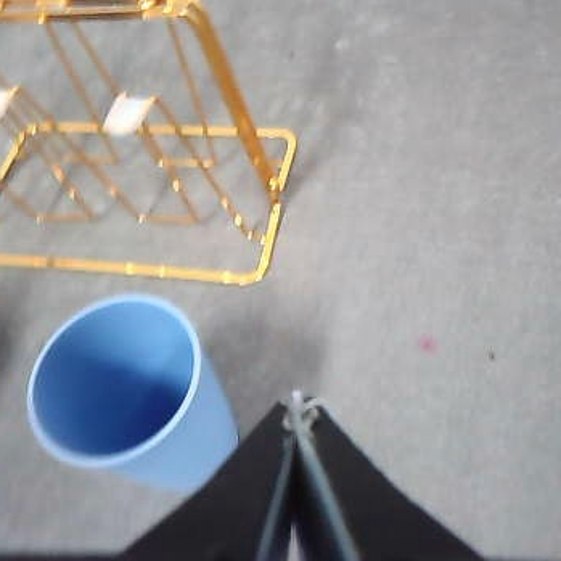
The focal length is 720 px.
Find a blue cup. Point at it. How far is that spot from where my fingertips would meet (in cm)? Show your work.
Where the fingertips would meet: at (303, 418), depth ≈ 13.4 cm
Blue cup: at (124, 393), depth ≈ 39.2 cm
Forward = object depth - fingertip depth = 39.2 - 13.4 = 25.8 cm
Right of the fingertips ≈ -9.7 cm
Down from the fingertips ≈ 3.6 cm
Distance = √(forward² + right² + down²) = √(25.8² + (-9.7)² + 3.6²) = 27.8 cm
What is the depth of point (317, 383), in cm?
42.7
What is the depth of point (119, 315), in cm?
36.3
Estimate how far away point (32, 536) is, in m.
0.414
